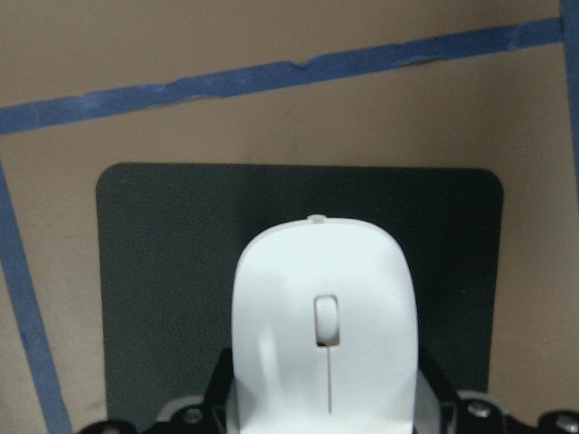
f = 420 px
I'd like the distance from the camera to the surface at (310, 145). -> Approximately 16.9 centimeters.
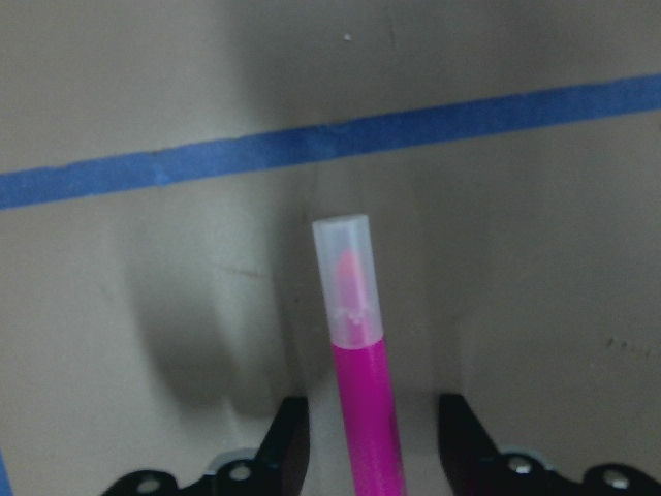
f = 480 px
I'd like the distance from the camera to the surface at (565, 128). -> Approximately 13.8 centimeters.
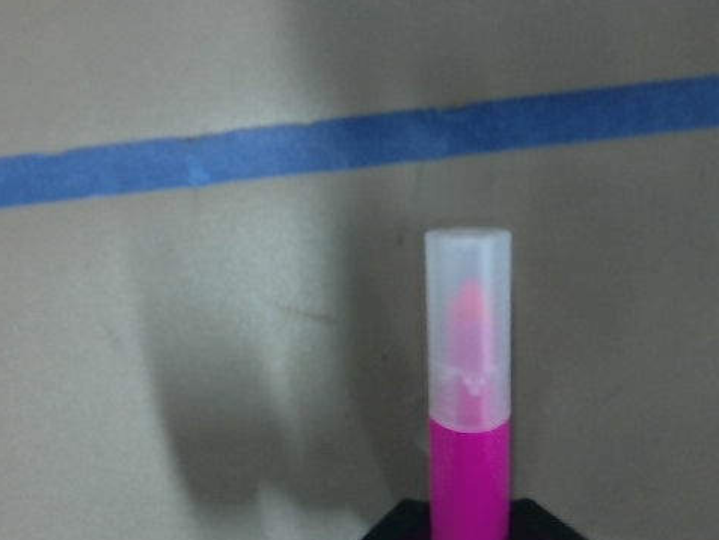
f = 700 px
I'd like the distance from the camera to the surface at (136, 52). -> Approximately 14.0 centimeters.
